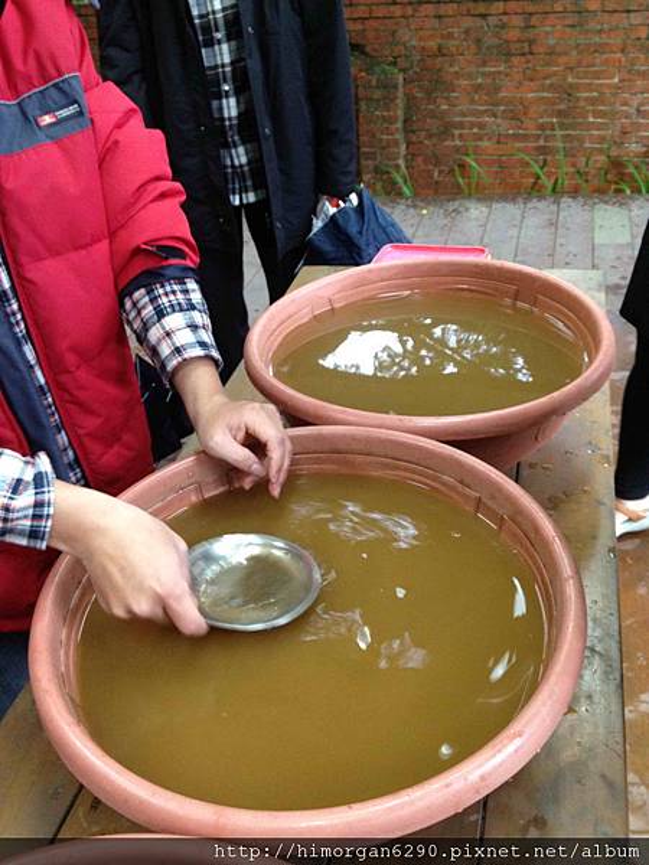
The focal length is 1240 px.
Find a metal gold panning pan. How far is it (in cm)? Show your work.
Position in the image: (253, 581)
Edges: (192, 577), (320, 584)
Apparent size = sqrt((320 - 192)**2 + (584 - 577)**2) = 128 px
Physical size ~ 14.9 cm
Distance from the camera = focal length * physical size / apparent size = 1240 * 14.9 / 128 = 144.3 cm
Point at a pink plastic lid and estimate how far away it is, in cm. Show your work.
Position in the image: (427, 253)
Edges: (377, 253), (488, 251)
Apparent size = sqrt((488 - 377)**2 + (253 - 251)**2) = 111 px
Physical size ~ 19.7 cm
Distance from the camera = focal length * physical size / apparent size = 1240 * 19.7 / 111 = 220.1 cm
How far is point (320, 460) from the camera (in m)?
1.560
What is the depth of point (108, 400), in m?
1.642
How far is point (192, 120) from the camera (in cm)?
264.0
